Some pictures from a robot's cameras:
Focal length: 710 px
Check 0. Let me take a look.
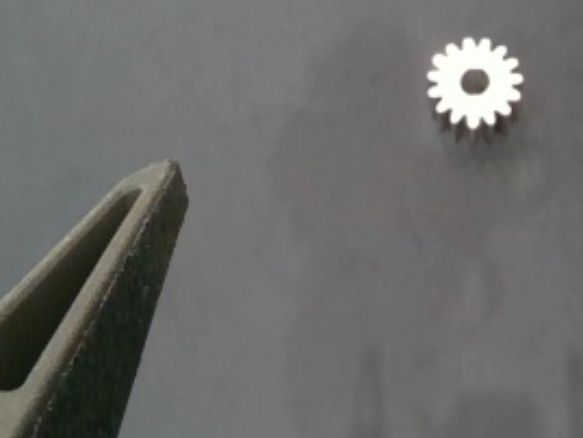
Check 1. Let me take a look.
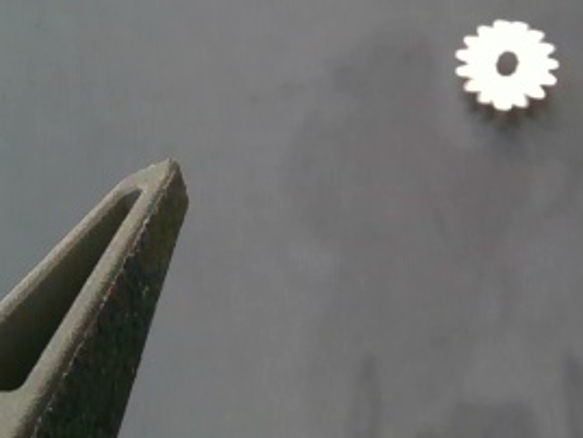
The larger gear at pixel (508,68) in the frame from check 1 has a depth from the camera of 373 mm.
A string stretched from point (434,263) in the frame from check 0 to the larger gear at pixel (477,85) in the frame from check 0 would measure 101 mm.
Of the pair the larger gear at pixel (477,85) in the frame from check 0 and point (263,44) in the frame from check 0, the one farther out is point (263,44) in the frame from check 0.
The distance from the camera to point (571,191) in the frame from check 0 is 372 mm.
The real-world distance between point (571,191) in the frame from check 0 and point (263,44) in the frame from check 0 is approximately 204 mm.
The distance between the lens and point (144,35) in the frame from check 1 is 458 mm.
